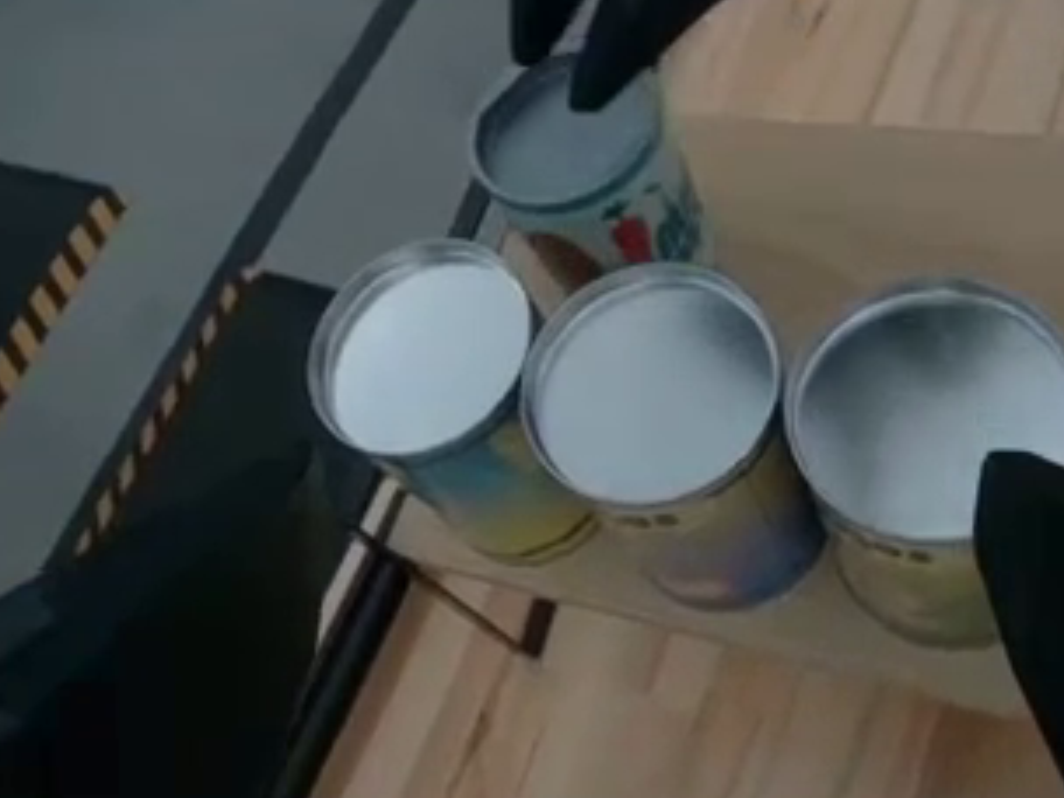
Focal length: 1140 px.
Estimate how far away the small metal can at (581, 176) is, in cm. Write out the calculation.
Real size ≈ 5.9 cm
Edge pixels: (499, 204), (675, 144)
Size in pixels = sqrt((675 - 499)^2 + (204 - 144)^2) = 186 px
Depth = focal length * real size / size in pixels = 1140 * 5.9 / 186 = 36.2 cm
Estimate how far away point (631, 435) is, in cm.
28.4
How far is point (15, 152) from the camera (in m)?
2.244
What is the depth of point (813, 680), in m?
0.477
